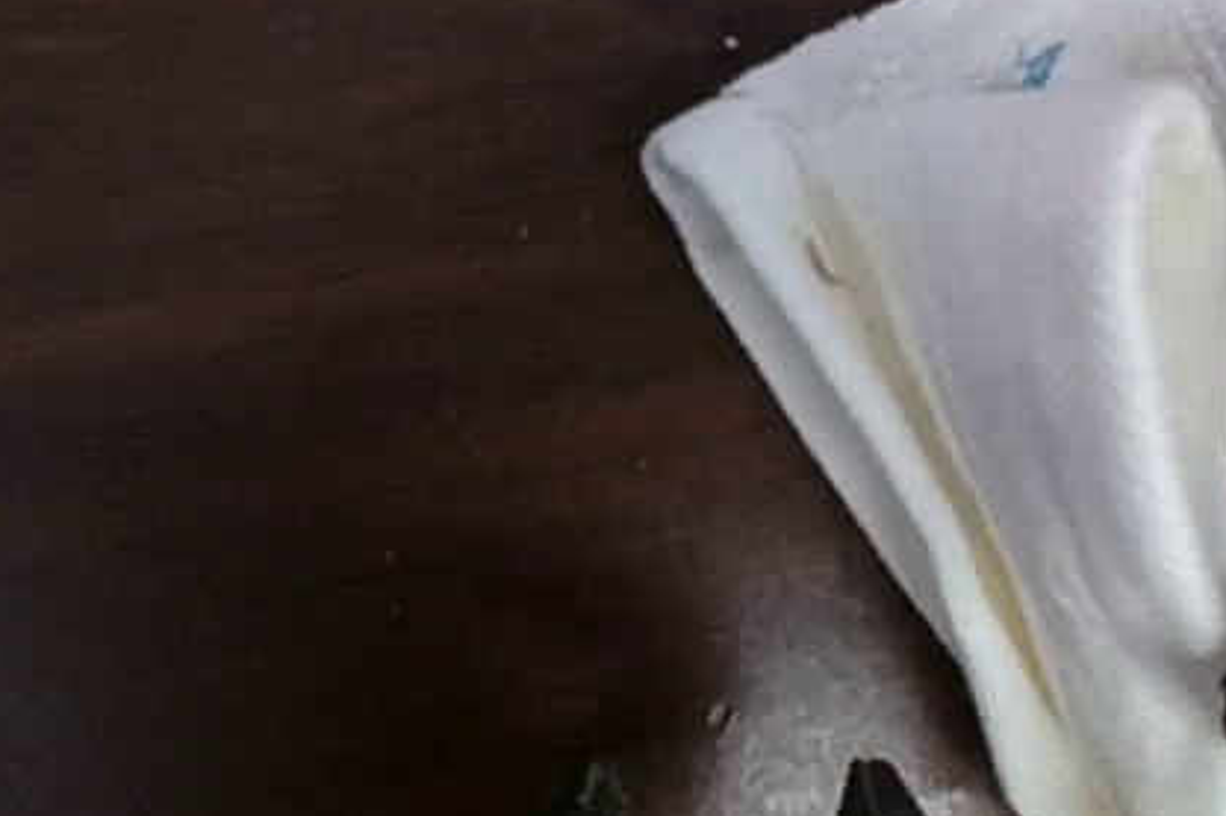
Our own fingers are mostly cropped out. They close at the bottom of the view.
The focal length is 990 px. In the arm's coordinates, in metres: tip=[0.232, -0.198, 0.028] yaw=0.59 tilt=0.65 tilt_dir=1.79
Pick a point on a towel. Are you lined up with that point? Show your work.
Towel: at (976, 222)
Going straight down, the gripper lands at: (681, 757)
Error right in the picture ≈ 0.021 m
Error up in the picture ≈ 0.060 m
Picture right, in the arm's axes = (cos(yaw), sin(yaw)) = (cos(0.59), sin(0.59)) = (0.831, 0.556)
Picture up, in the arm's axes = (-sin(yaw), cos(yaw)) = (-0.556, 0.831)
Move = error right × picture right + error up × picture up = 0.021 × (0.831, 0.556) + 0.060 × (-0.556, 0.831) = (-0.016, 0.062) m
Goal = tip + move = (0.232, -0.198) + (-0.016, 0.062) = (0.216, -0.136) m
Distance to move = √((-0.016)² + 0.062²) = 0.064 m
Lined up (within 0.02 m)? 0.064 ≥ 0.02, so no
